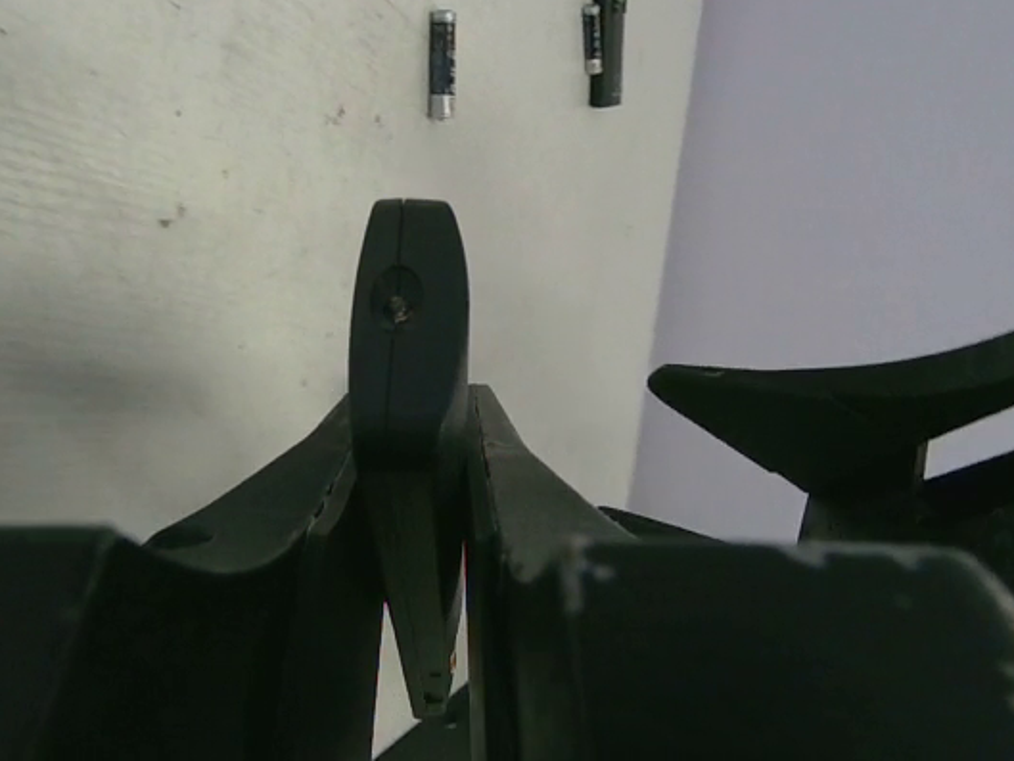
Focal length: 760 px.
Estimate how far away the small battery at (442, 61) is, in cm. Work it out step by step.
Real size ≈ 4.3 cm
Edge pixels: (441, 119), (443, 10)
Apparent size = sqrt((443 - 441)^2 + (119 - 10)^2) = 109 px
Distance = focal length * real size / apparent size = 760 * 4.3 / 109 = 30.0 cm
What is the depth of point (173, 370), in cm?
20.4
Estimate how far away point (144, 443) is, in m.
0.199
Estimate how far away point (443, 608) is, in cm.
11.6
